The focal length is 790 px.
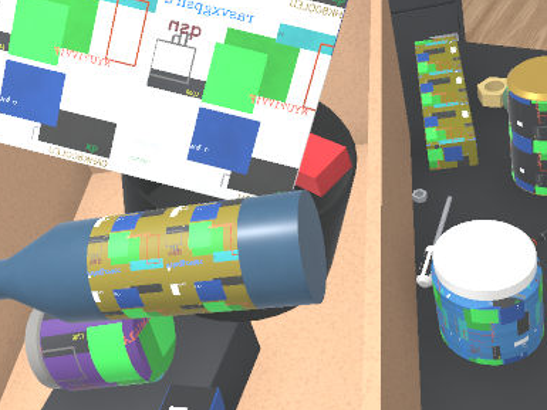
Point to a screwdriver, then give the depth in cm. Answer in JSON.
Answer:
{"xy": [426, 257], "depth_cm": 75.6}

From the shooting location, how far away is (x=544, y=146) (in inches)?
29.71

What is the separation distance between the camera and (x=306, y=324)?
2.439ft

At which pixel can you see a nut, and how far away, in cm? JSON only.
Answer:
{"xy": [492, 91], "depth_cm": 93.0}

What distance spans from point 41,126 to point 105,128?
0.050 metres

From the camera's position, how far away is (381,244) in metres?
0.499

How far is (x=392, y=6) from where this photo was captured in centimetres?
204.7

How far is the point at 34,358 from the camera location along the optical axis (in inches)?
24.48

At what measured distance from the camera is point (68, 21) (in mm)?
565

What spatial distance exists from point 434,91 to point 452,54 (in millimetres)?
71

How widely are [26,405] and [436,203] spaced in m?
0.449

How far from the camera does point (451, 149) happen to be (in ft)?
2.755

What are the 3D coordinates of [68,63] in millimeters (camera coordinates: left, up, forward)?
(153, 107, 575)

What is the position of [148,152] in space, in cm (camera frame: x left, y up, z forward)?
(9.5, 4.0, 59.8)

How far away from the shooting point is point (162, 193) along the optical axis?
77.7cm

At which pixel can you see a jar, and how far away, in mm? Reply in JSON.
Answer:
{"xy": [98, 351], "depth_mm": 599}
